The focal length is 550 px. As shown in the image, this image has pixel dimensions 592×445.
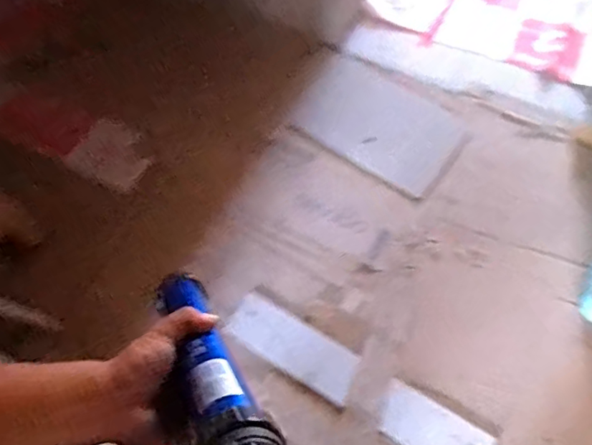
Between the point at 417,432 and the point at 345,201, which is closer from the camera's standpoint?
the point at 417,432

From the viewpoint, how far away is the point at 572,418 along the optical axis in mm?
1546

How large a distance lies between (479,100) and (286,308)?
3.840 feet

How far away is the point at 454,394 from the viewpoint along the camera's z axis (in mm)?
1586

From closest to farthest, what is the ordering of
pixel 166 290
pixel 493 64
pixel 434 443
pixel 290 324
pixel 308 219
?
pixel 166 290 < pixel 434 443 < pixel 290 324 < pixel 308 219 < pixel 493 64

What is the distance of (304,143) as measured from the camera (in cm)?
197.9

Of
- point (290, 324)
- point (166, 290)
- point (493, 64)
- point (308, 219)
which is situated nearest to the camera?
point (166, 290)

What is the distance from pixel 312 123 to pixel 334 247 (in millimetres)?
485

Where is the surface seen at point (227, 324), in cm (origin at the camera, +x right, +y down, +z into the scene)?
(-20.7, 30.8, 166.9)

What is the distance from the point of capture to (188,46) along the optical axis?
153.6 centimetres

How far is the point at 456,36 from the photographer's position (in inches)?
91.55

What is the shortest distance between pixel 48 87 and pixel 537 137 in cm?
168.0

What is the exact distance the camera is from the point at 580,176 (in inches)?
77.17

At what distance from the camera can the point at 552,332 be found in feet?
5.397

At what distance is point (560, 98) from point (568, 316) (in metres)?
0.946

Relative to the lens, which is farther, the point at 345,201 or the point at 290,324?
the point at 345,201

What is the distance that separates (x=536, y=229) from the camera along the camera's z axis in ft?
5.989

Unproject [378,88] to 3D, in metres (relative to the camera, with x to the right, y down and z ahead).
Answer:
(0.319, -0.520, 2.148)

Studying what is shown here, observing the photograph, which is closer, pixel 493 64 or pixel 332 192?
pixel 332 192

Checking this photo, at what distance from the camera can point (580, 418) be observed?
5.063ft

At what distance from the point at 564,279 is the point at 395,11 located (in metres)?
1.326

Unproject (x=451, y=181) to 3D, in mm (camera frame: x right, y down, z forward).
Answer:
(545, -142, 1932)

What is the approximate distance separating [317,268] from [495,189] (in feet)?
2.281
